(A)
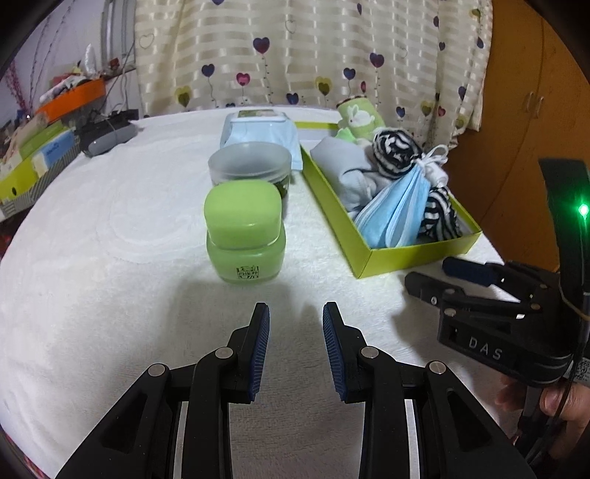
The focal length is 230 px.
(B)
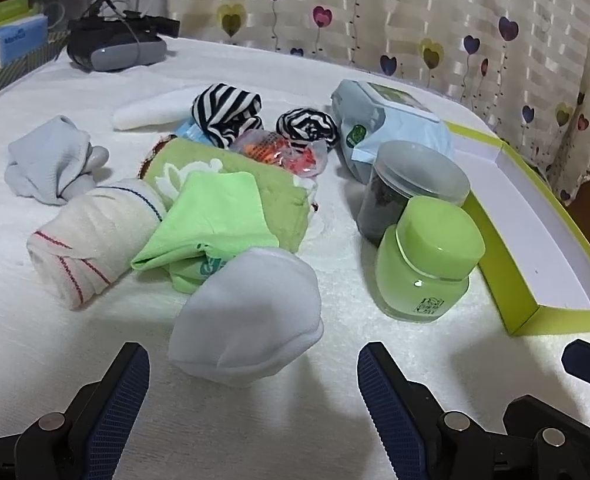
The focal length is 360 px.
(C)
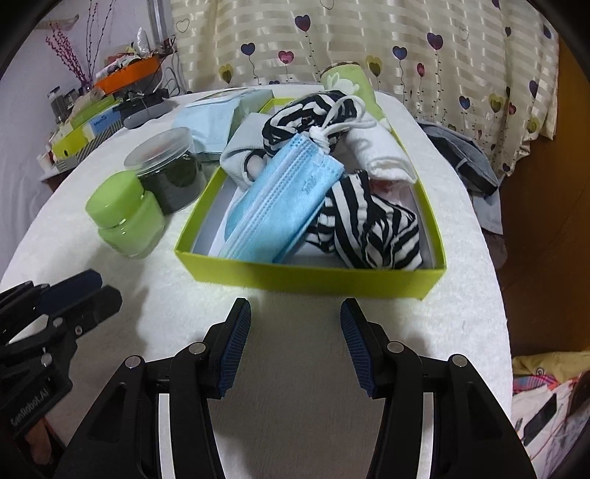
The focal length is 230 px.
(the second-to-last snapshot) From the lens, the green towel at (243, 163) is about 223 mm away.
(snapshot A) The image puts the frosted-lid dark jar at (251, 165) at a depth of 164 mm.
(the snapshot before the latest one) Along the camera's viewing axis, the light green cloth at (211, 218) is 191 mm out.
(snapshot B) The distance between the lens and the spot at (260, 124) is 289 mm.
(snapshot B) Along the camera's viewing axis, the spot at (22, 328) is 145 mm out.
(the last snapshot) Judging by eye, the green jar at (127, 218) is 131 mm from the camera.
